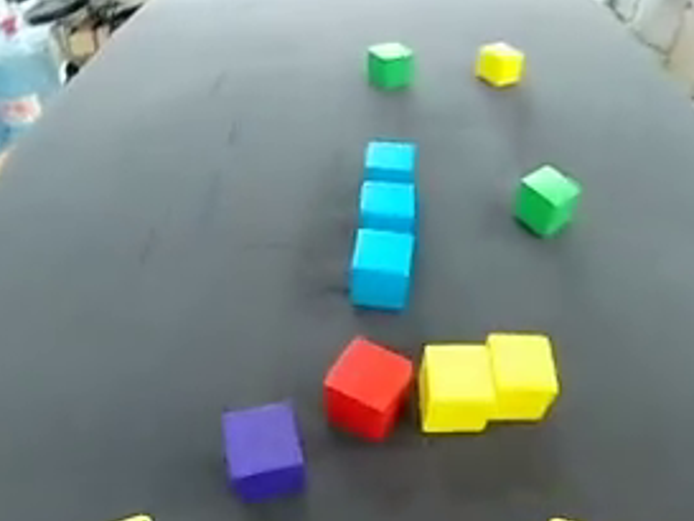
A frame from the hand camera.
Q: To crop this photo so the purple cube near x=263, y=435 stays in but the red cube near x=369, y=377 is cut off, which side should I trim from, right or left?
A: right
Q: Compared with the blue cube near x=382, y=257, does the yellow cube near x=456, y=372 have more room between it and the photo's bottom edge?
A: no
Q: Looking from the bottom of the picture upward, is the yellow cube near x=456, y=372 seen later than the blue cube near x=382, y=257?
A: no
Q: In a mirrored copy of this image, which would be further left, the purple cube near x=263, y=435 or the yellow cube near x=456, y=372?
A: the yellow cube
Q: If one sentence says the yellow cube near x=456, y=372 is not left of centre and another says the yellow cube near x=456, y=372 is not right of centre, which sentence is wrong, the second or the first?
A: the second
